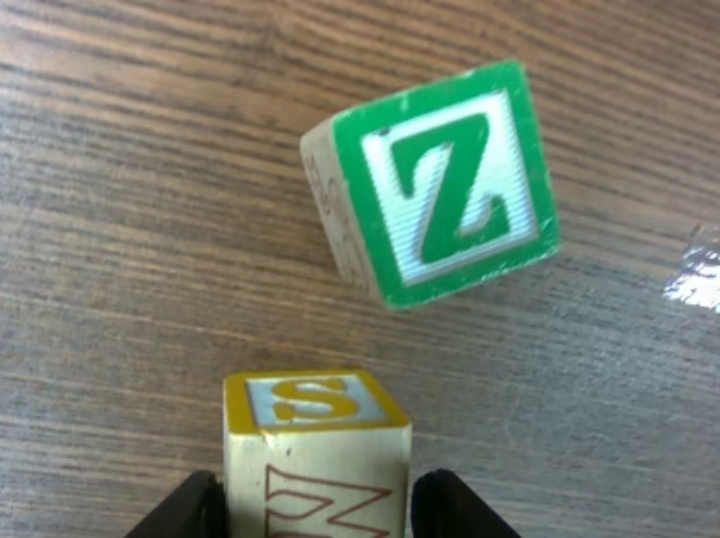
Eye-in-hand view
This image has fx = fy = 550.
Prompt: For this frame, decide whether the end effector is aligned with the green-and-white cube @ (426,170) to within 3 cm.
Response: no

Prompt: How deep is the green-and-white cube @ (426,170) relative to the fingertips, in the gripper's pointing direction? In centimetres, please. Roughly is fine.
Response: 1 cm

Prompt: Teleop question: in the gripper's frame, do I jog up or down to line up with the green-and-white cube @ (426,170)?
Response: up

